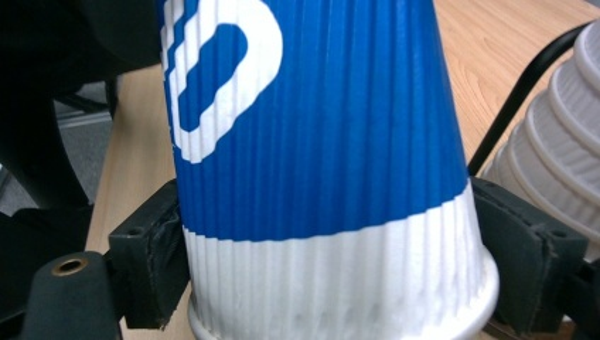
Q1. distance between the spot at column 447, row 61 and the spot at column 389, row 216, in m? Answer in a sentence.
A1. The straight-line distance between the spot at column 447, row 61 and the spot at column 389, row 216 is 0.342 meters.

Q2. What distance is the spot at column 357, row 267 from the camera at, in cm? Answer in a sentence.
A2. The spot at column 357, row 267 is at a depth of 5.2 centimeters.

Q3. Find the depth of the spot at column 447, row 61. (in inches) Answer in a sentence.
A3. From where the picture was taken, the spot at column 447, row 61 is about 13.1 inches away.

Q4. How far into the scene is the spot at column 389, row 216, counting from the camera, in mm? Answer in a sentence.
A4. The depth of the spot at column 389, row 216 is 51 millimeters.

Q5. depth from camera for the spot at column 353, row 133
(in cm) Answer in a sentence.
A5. The distance between the lens and the spot at column 353, row 133 is 4.9 centimeters.

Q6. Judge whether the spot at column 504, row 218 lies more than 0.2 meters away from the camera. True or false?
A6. false

